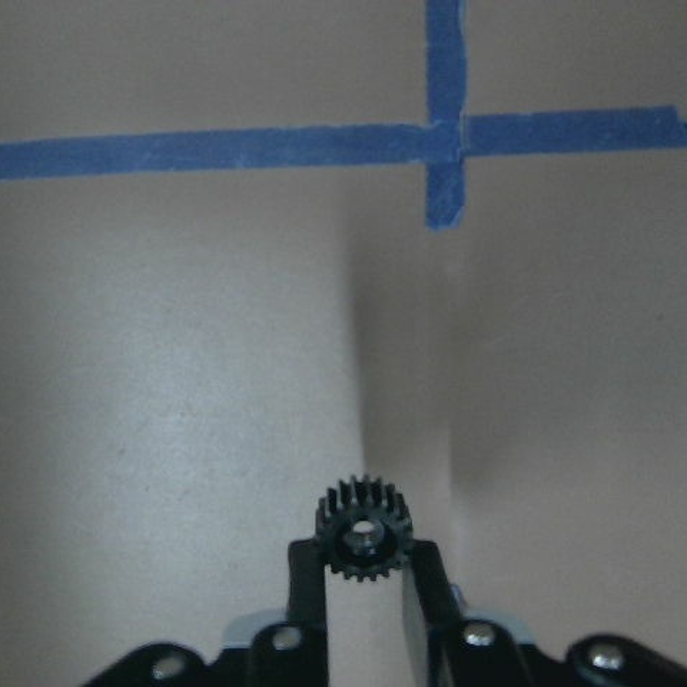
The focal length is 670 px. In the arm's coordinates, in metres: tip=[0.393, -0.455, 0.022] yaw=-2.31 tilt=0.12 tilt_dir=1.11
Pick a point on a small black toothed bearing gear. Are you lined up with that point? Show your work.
Small black toothed bearing gear: at (362, 537)
Where the gripper would land: (362, 583)
Gap right in the picture ≈ 0.000 m
Gap up in the picture ≈ 0.012 m
Picture right, in the arm's axes = (cos(yaw), sin(yaw)) = (cos(-2.31), sin(-2.31)) = (-0.674, -0.739)
Picture up, in the arm's axes = (-sin(yaw), cos(yaw)) = (0.739, -0.674)
Move = gap right × picture right + gap up × picture up = 0.000 × (-0.674, -0.739) + 0.012 × (0.739, -0.674) = (0.009, -0.008) m
New position = tip + move = (0.393, -0.455) + (0.009, -0.008) = (0.402, -0.463) m
Length of the move = √(0.009² + (-0.008)²) = 0.012 m
Lined up (within 0.02 m)? 0.012 < 0.02, so yes
